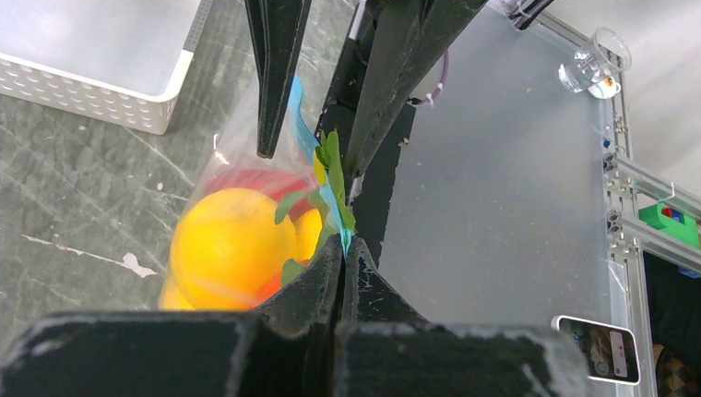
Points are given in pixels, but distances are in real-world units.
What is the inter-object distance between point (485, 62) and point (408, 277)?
16.20 inches

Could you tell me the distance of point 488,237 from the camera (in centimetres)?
54.3

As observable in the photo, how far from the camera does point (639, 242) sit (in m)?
0.648

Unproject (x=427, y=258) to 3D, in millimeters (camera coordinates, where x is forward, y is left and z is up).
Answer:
(497, -97, -76)

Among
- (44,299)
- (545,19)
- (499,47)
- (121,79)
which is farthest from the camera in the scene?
(545,19)

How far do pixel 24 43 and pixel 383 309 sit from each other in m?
0.507

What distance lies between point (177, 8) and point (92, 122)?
0.586 feet

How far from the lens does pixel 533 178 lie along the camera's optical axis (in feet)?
2.022

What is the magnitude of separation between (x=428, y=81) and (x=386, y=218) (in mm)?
237

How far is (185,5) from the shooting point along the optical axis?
0.493 meters

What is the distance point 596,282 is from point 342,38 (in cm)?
52.8

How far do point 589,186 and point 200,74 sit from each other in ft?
2.061

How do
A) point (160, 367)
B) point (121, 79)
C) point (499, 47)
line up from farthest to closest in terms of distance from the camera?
point (499, 47)
point (121, 79)
point (160, 367)

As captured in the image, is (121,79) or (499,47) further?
(499,47)

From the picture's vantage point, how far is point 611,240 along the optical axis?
0.634 m

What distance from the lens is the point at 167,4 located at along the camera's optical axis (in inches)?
19.08

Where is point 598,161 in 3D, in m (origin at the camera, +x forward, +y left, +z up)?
(0.693, -0.445, 0.067)

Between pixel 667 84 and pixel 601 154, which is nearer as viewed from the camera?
pixel 601 154

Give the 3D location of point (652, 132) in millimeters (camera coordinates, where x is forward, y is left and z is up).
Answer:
(1241, -979, 214)

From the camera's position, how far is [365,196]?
0.492 meters

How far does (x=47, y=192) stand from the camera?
37.8cm

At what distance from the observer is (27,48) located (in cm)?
41.3

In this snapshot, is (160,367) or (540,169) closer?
(160,367)
